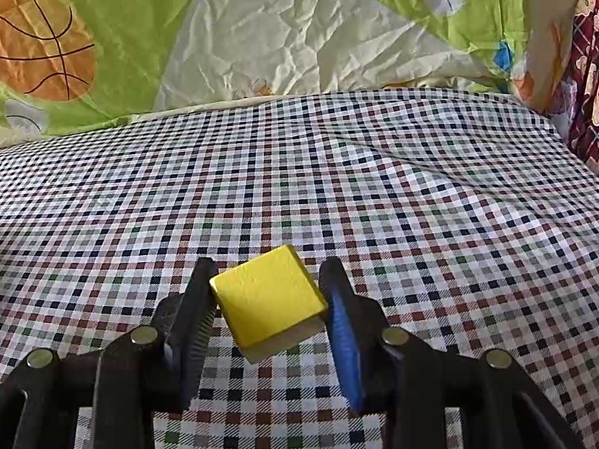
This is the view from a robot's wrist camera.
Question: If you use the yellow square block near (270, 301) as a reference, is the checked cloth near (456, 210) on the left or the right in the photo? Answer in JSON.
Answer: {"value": "right"}

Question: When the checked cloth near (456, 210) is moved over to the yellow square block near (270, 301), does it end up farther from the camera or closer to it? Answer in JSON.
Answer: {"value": "closer"}

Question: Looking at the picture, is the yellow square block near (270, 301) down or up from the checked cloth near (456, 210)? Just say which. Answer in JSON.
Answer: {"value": "down"}

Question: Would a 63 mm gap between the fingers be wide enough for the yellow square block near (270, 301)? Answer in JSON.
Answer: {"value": true}

